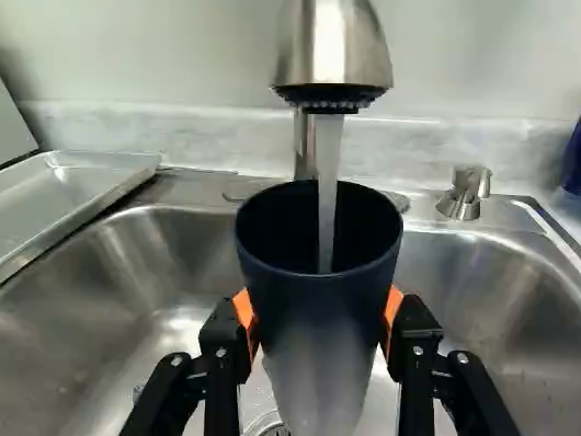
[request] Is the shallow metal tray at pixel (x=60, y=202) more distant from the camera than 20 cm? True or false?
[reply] True
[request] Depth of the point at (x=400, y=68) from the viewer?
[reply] Relative to the camera, the point at (x=400, y=68) sits at a depth of 36 cm.
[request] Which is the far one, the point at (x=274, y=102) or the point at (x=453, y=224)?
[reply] Given the point at (x=274, y=102) and the point at (x=453, y=224), the farther one from the lens is the point at (x=274, y=102).
